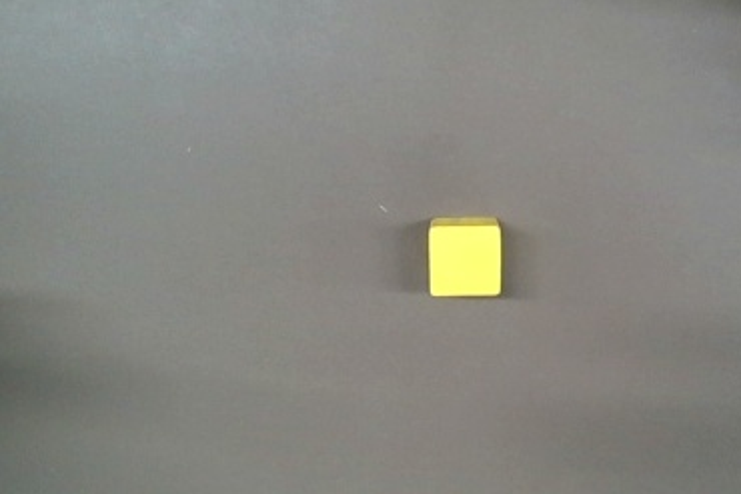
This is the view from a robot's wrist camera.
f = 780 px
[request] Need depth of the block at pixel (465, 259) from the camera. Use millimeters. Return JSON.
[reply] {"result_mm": 539}
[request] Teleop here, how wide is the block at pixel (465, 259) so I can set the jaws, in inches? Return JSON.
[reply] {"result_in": 2.1}
